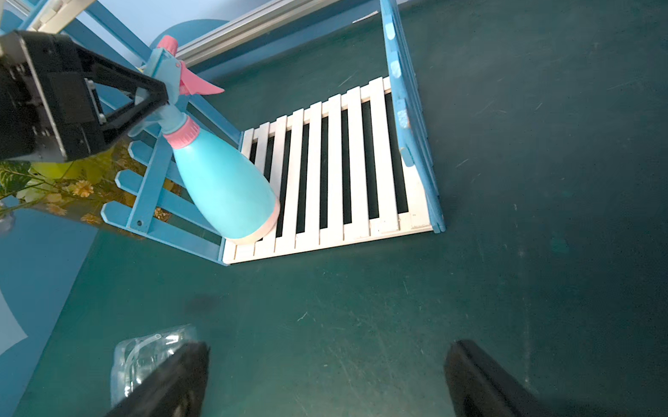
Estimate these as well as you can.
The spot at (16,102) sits 15.6 cm from the camera.
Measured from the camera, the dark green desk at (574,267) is 24.3 cm away.
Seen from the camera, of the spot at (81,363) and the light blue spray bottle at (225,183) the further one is the spot at (81,363).
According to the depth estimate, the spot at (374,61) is 43.9 cm from the camera.
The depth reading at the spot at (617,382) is 20.9 cm.
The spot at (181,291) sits 42.2 cm from the camera.
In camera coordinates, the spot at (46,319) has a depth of 54.3 cm.
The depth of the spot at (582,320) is 22.9 cm.
